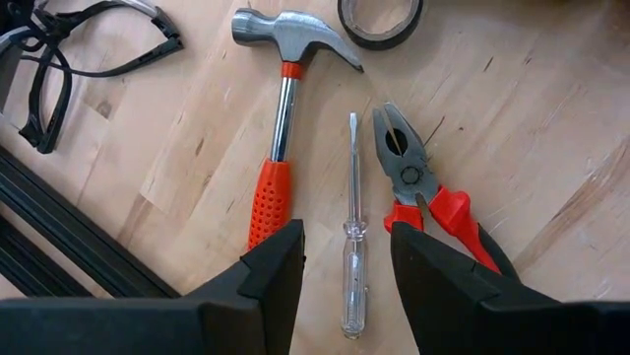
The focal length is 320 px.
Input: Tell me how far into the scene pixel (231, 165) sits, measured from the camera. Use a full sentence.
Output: The z-distance from the camera to pixel (231, 165) is 206 mm.
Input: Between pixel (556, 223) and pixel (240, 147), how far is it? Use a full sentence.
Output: Between pixel (240, 147) and pixel (556, 223), the distance is 182 mm.
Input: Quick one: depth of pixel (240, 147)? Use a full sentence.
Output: Along the camera's viewing axis, pixel (240, 147) is 203 mm out.
